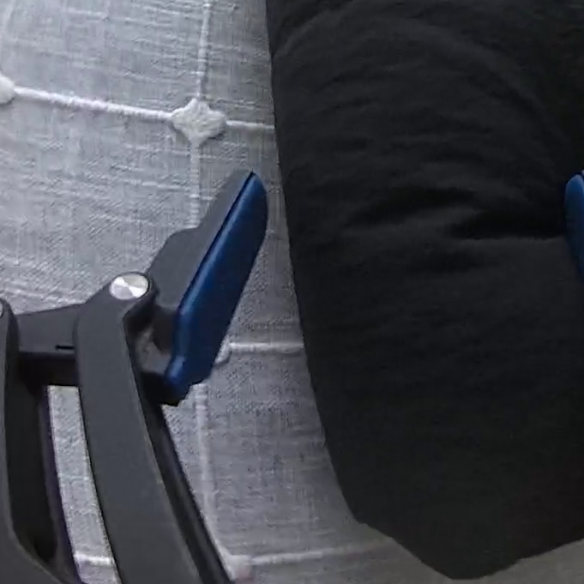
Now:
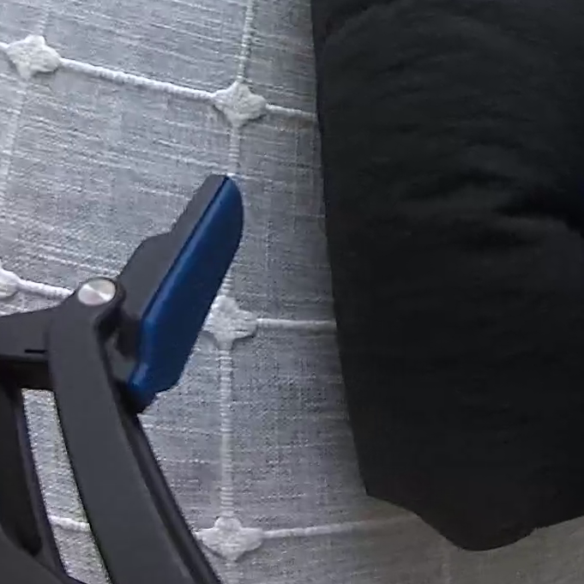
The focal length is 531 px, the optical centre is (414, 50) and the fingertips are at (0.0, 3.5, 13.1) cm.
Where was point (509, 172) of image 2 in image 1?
[473, 183]
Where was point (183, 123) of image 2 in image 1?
[141, 146]
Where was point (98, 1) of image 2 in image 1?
[50, 26]
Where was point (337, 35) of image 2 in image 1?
[286, 46]
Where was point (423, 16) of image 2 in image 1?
[372, 21]
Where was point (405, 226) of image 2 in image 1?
[357, 248]
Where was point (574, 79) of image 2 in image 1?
[537, 83]
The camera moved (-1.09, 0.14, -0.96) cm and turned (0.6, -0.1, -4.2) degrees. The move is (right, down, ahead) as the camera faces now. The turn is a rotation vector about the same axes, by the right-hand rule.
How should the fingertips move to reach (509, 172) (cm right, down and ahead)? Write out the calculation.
Match in image 1: (473, 183)
Lens distortion: small
Without the rotation = (473, 183) rotated by (-0.6, 0.1, 4.2) degrees = (464, 193)
Parallax in x = 464 - 509 = -45 px
Pixels from centre = 464 - 414 = 50 px
Depth = (focal length × move right - pixels from centre × move ahead) / parallax = (531 × (-1.09) - 50 × (-0.96)) / (-45) = (-578.79 - (-48)) / (-45) = -530.79 / (-45) = 11.8 cm
Right of the camera = (x - centre x) × depth / focal length = (509 - 414) × 11.8 / 531 = 2.1 cm
Down from the camera = (y - centre y) × depth / focal length = (172 - 50) × 11.8 / 531 = 2.7 cm
From the fingertips = (right, down, depth) - fingertips = (2.1, 2.7, 11.8) - (0.0, 3.5, 13.1) = (2.1, -0.8, -1.3) cm
Is that point where the fingertips would close? maybe
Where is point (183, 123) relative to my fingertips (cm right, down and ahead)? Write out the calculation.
Match in image 1: (141, 146)
Lens distortion: too large to triangulate
Depth ≈ 14.0 cm
Right of the camera ≈ -6.6 cm
Down from the camera ≈ 2.1 cm
From the fingertips = (right, down, depth) - fingertips = (-6.6, 2.1, 14.0) - (0.0, 3.5, 13.1) = (-6.6, -1.4, 0.9) cm
Is that point where the fingertips would close? no
